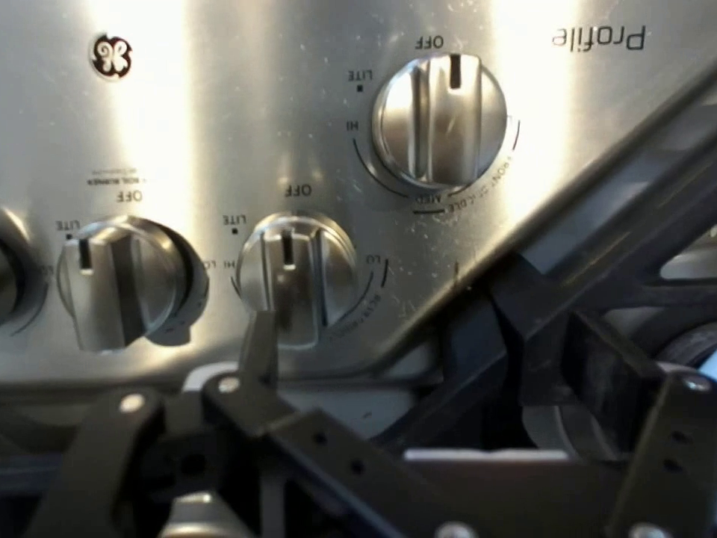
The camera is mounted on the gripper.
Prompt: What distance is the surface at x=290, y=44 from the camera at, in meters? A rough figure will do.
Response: The surface at x=290, y=44 is at a depth of 0.19 m.

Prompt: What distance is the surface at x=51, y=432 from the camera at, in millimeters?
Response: The surface at x=51, y=432 has a depth from the camera of 259 mm.

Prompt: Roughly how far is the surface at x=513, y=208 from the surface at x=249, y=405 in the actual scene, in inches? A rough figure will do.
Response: Measured in 3D, the distance from the surface at x=513, y=208 to the surface at x=249, y=405 is 5 in.

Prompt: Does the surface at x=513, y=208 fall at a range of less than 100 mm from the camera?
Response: no

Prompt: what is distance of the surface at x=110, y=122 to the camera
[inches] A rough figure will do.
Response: Looking through the camera, the surface at x=110, y=122 is about 7 in away.

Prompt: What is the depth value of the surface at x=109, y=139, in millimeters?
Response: The camera is separated from the surface at x=109, y=139 by 191 mm.

